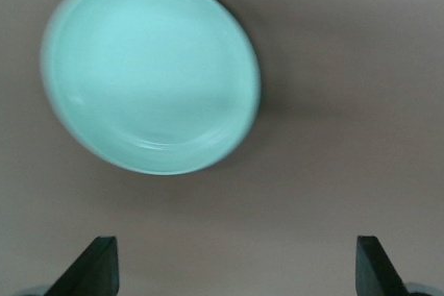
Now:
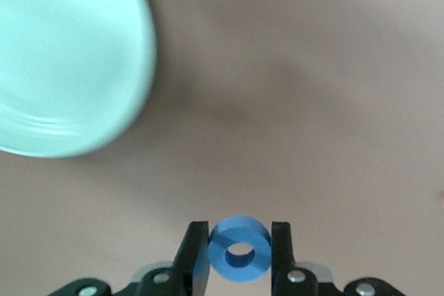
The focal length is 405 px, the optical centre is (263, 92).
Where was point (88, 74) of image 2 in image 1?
[212, 96]
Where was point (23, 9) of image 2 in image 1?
[153, 68]
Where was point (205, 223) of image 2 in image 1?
on the gripper
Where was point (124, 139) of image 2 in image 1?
[252, 136]
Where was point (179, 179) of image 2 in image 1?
[303, 152]
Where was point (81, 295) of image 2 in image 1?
on the gripper
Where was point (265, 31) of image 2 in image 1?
[327, 13]
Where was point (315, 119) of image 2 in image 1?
[388, 63]
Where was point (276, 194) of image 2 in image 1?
[381, 135]
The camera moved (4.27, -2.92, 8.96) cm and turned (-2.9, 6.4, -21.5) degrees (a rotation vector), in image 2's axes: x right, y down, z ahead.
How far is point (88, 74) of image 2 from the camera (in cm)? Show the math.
In image 1: (212, 96)
Lens distortion: small
Without the rotation = (212, 96) rotated by (2.9, -6.4, 21.5) degrees = (172, 48)
Shift in x = 172 − 88 = 84 px
Pixels from centre = 172 − 263 = -91 px
Depth = (focal length × move right − pixels from centre × move ahead) ÷ shift = (405 × 4.27 − (-91) × 8.96) ÷ 84 = (1729.35 − (-815.36)) ÷ 84 = 2544.71 ÷ 84 = 30.3 cm
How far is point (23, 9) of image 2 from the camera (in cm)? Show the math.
In image 1: (153, 68)
Lens distortion: small
Without the rotation = (153, 68) rotated by (2.9, -6.4, 21.5) degrees = (124, -2)
Shift in x = 124 − 23 = 101 px
Pixels from centre = 124 − 263 = -139 px
Depth = (focal length × move right − pixels from centre × move ahead) ÷ shift = (405 × 4.27 − (-139) × 8.96) ÷ 101 = (1729.35 − (-1245.44)) ÷ 101 = 2974.79 ÷ 101 = 29.5 cm
